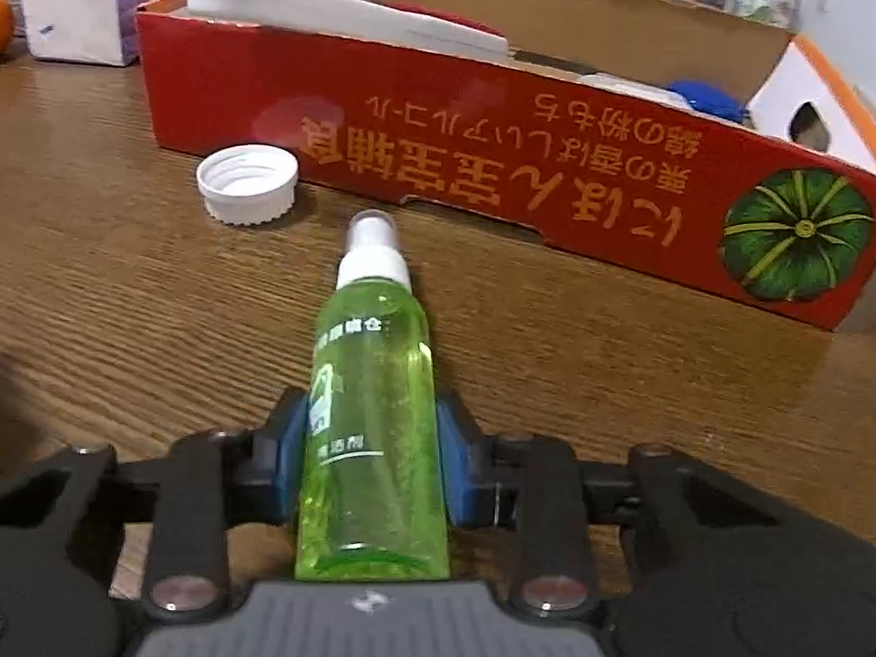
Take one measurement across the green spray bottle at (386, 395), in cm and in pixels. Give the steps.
Real span ≈ 2.7 cm
Edges: (310, 395), (435, 395)
Span in pixels = 435 - 310 = 125 px
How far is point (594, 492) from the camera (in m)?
0.085
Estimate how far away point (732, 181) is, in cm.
19.3
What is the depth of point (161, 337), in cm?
19.7
